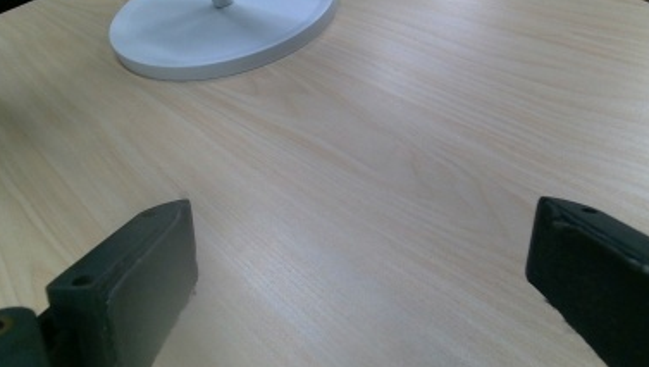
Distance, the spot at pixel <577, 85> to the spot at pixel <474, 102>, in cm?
Approx. 6.6 cm.
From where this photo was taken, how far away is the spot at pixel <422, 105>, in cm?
Approx. 23.6 cm.
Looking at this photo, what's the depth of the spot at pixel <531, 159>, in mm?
Approx. 199 mm.
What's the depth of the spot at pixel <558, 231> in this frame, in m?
Approx. 0.081 m.
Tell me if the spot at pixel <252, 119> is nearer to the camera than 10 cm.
No.
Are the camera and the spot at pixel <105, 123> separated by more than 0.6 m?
No.
